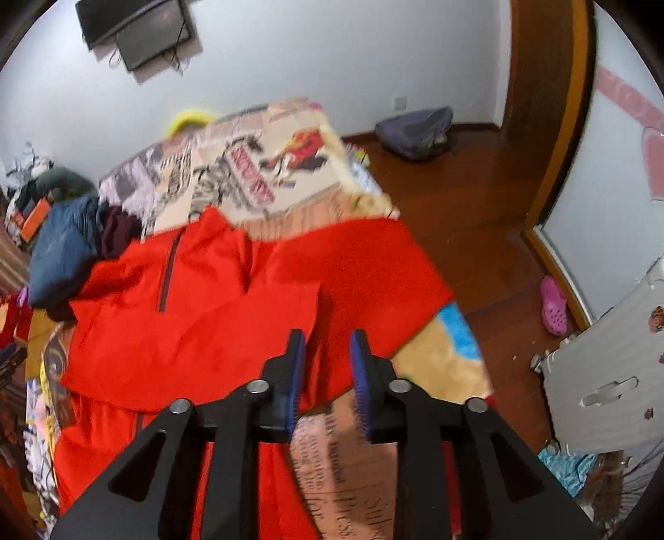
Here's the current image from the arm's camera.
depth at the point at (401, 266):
0.30 metres.
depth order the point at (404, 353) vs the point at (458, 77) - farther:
The point at (458, 77).
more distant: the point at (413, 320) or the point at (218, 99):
The point at (218, 99).
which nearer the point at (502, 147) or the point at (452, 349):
The point at (452, 349).
